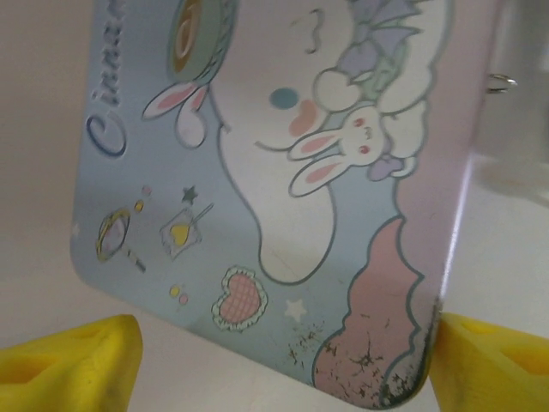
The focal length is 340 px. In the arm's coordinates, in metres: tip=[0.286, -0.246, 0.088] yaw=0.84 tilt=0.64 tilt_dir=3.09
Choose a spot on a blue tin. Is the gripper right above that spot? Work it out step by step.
Blue tin: pixel (257, 215)
Going straight down, the gripper lands at: (345, 283)
Gap right in the image ≈ -0.001 m
Gap up in the image ≈ 0.033 m
Image right, in the arm's axes = (cos(yaw), sin(yaw)) = (cos(0.84), sin(0.84)) = (0.667, 0.745)
Image up, in the arm's axes = (-sin(yaw), cos(yaw)) = (-0.745, 0.667)
Move = gap right · image right + gap up · image up = -0.001 · (0.667, 0.745) + 0.033 · (-0.745, 0.667) = (-0.025, 0.021) m
Goal = tip + move = (0.286, -0.246) + (-0.025, 0.021) = (0.261, -0.225) m
Distance to move = √((-0.025)² + 0.021²) = 0.033 m
Lined up (within 0.02 m)? 0.033 ≥ 0.02, so no
